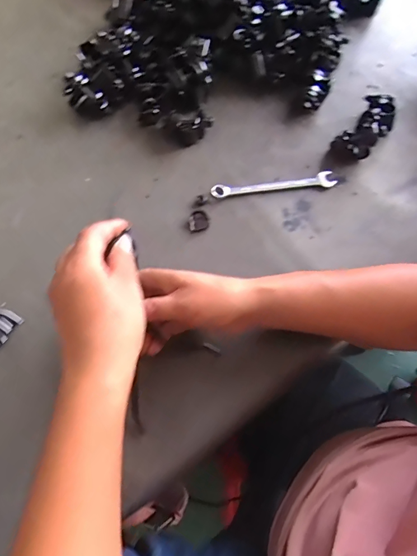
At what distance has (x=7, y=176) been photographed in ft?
1.747

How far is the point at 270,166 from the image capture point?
547mm

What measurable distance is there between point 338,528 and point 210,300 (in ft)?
0.758

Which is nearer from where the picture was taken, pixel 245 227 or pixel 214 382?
pixel 214 382

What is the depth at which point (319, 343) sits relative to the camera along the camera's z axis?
0.472 m

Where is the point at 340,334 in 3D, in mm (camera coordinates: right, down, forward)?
(141, 60, 425)

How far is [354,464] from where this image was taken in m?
0.393

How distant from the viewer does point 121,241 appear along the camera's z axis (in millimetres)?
358

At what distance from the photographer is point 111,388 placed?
276 mm

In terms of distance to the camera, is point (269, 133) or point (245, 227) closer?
point (245, 227)

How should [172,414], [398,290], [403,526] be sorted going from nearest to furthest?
1. [403,526]
2. [398,290]
3. [172,414]

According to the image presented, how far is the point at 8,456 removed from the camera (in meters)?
0.443

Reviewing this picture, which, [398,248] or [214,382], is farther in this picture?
[398,248]

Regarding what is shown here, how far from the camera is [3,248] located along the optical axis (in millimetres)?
498

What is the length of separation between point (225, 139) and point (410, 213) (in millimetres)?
271

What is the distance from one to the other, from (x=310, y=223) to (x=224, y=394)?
0.795ft

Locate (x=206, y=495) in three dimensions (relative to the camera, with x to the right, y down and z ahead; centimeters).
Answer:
(-0.4, 47.3, 86.7)

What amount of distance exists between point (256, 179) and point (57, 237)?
0.276 meters

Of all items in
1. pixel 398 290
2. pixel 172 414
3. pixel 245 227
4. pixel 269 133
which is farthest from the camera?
pixel 269 133

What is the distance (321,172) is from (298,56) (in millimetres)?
182

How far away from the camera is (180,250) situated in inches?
19.85

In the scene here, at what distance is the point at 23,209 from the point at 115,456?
0.367 meters

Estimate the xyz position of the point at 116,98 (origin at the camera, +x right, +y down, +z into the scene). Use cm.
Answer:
(-13.2, -25.9, 56.3)
